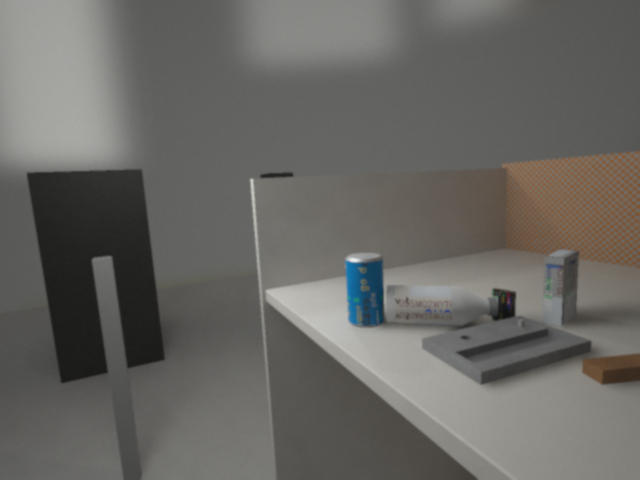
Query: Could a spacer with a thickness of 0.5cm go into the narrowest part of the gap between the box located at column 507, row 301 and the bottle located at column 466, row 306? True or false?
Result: True
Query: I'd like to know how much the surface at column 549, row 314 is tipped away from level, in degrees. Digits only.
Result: 90
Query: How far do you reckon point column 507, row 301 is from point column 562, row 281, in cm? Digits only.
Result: 8.7
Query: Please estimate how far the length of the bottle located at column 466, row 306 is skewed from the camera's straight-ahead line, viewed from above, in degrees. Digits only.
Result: 74
